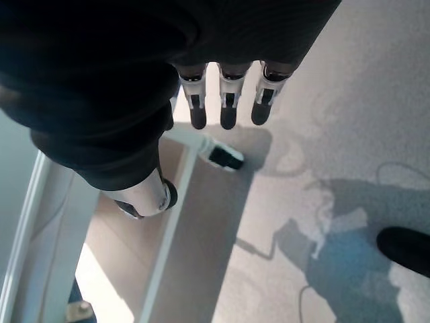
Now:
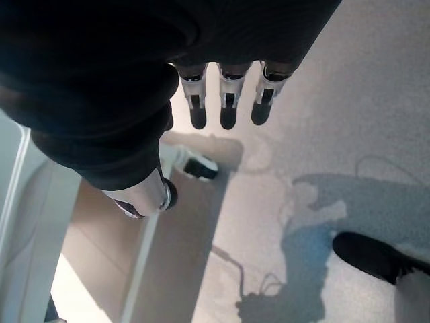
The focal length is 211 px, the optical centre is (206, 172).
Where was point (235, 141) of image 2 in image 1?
[263, 131]
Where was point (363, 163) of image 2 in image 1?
[413, 149]
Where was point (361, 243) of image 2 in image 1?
[410, 238]
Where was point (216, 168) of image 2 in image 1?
[242, 158]
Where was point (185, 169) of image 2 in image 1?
[210, 158]
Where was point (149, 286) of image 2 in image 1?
[170, 279]
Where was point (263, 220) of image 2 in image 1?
[293, 213]
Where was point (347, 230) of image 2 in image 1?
[394, 224]
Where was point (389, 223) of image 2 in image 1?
out of view
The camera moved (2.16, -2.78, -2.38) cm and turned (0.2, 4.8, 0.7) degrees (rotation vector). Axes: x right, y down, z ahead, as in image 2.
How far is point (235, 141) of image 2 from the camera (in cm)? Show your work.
In image 1: (263, 131)
Lens distortion: small
Without the rotation = (263, 131) rotated by (-0.2, -4.8, -0.7) degrees = (244, 132)
Disparity in x = 244 − 235 = 9 px, too small to triangulate
Depth by eye ≈ 65.3 cm
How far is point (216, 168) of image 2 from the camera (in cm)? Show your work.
In image 1: (242, 158)
Lens distortion: small
Without the rotation = (242, 158) rotated by (-0.2, -4.8, -0.7) degrees = (224, 159)
Disparity in y = 159 − 168 = -9 px, too small to triangulate
Depth by eye ≈ 67.6 cm
